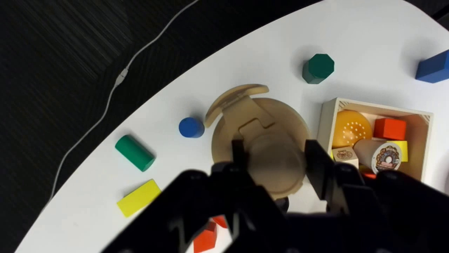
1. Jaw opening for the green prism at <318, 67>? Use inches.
Approx. 1.9 inches.
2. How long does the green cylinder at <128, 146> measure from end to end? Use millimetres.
Approx. 65 millimetres.
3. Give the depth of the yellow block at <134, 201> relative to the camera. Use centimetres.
Approx. 41.7 centimetres.
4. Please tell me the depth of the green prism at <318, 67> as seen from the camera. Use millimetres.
Approx. 383 millimetres.
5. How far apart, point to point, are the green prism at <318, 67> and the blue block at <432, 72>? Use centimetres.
Approx. 16.6 centimetres.
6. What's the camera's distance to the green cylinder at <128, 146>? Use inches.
Approx. 16.1 inches.
